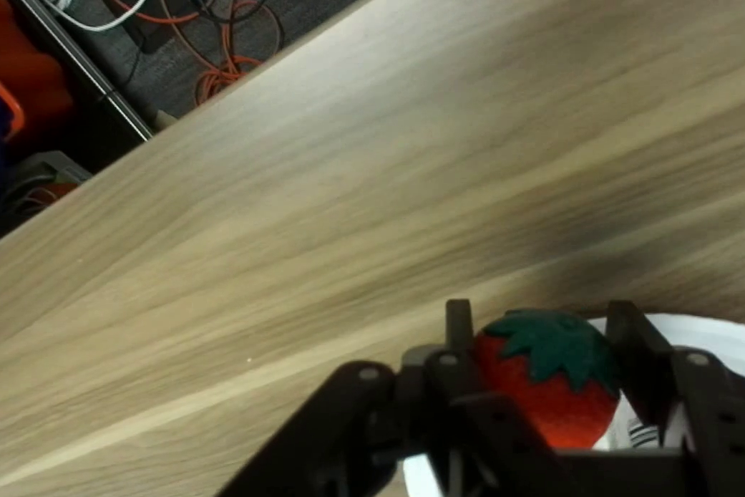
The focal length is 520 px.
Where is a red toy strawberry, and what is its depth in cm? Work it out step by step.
Pixel: (540, 349)
Edges: (502, 317), (609, 422)
Apparent span = sqrt((609 - 502)^2 + (422 - 317)^2) = 150 px
Physical span: about 4.2 cm
Depth = focal length * physical span / apparent span = 520 * 4.2 / 150 = 14.6 cm
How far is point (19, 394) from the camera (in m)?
0.32
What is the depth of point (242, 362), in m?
0.28
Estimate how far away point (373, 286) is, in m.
0.24
